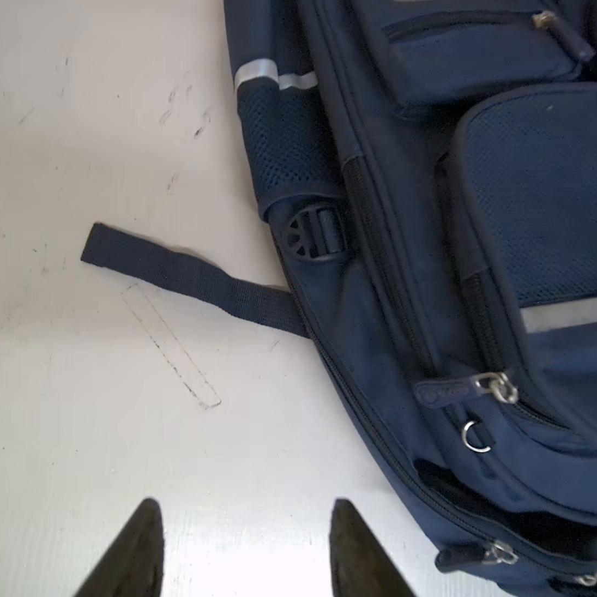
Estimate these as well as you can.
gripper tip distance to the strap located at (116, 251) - 0.181 metres.
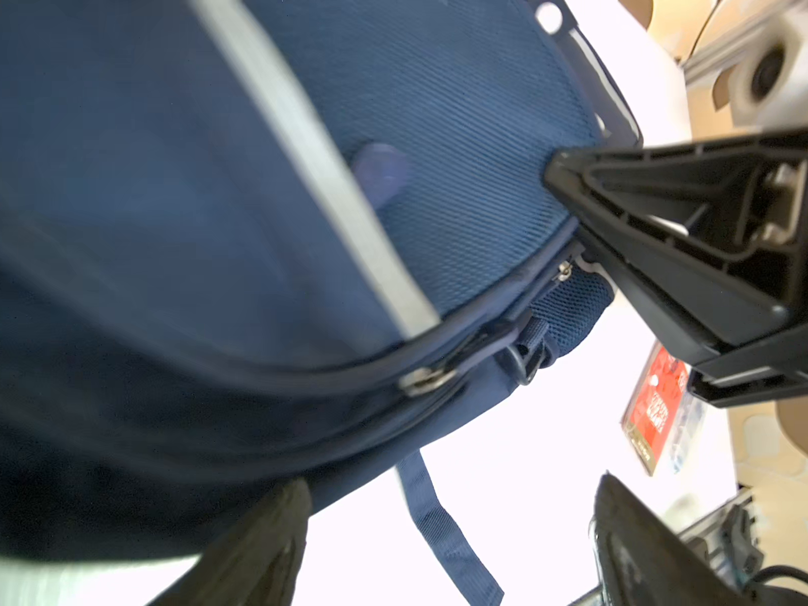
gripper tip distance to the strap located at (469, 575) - 0.195 metres.
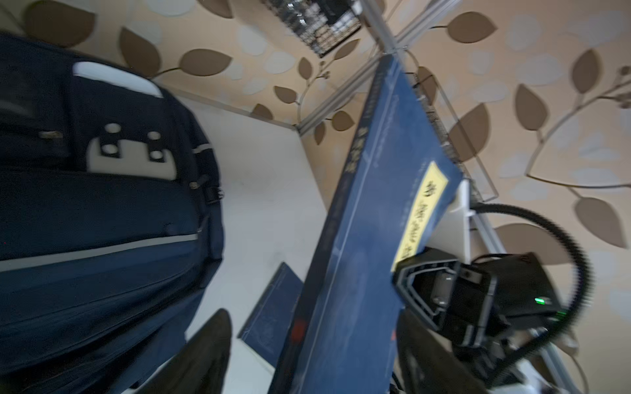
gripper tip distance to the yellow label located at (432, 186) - 0.155 metres.
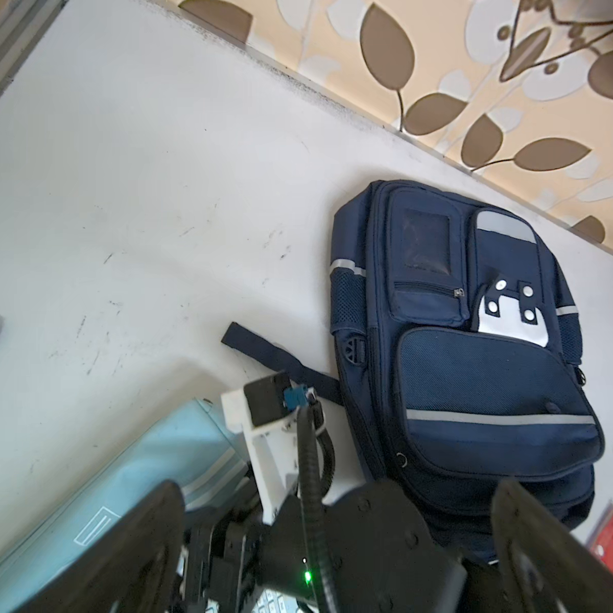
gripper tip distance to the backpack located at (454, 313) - 0.376 metres.
